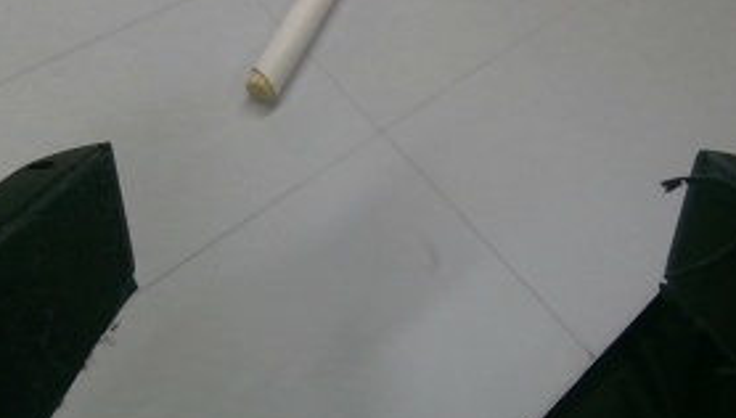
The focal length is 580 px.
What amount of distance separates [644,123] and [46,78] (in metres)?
0.229

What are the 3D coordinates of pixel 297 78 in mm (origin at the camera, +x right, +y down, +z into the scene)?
(-26, -49, 217)

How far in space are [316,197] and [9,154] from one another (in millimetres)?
101

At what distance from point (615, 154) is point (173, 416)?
184 mm

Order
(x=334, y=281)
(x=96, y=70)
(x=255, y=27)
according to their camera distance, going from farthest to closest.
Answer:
(x=255, y=27) → (x=96, y=70) → (x=334, y=281)

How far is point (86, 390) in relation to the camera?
157 mm

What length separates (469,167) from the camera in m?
0.212

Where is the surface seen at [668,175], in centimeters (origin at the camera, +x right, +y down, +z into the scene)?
(11.8, -1.3, 22.6)

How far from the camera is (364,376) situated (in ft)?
0.562

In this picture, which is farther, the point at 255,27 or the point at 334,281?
the point at 255,27

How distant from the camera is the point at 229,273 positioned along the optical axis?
0.585ft

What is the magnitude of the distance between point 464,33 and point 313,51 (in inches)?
2.55

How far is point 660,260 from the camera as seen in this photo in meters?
0.208

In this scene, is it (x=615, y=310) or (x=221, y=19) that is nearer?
(x=615, y=310)

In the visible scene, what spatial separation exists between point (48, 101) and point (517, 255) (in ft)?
0.556

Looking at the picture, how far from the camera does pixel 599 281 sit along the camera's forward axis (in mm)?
200

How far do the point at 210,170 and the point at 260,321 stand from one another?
0.180 ft

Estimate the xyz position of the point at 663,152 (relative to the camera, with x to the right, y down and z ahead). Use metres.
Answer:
(0.118, -0.023, 0.231)

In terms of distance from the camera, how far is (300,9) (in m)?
0.221

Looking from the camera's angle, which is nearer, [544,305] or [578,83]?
[544,305]

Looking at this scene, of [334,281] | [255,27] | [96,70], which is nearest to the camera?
[334,281]

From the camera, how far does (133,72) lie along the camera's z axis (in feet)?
0.677

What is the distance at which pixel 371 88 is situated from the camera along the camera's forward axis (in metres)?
0.220
